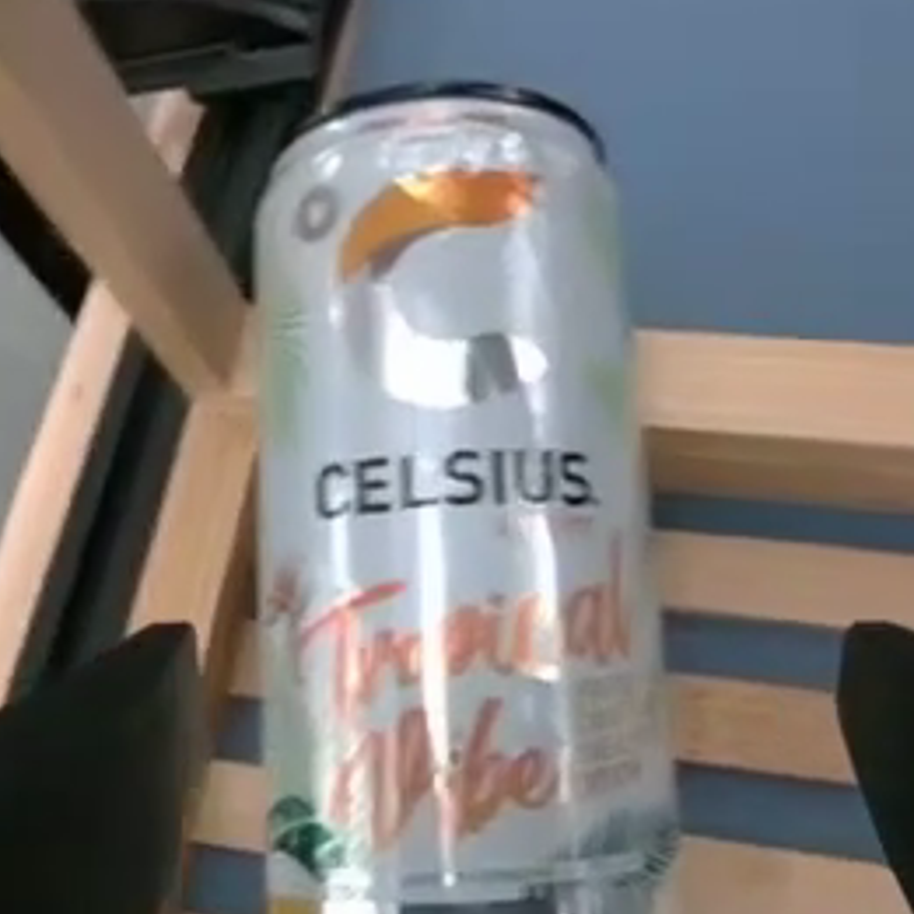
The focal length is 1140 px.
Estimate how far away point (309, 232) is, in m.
0.158
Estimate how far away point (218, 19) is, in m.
0.254
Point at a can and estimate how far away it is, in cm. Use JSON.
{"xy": [471, 775], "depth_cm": 13.4}
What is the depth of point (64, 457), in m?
0.229
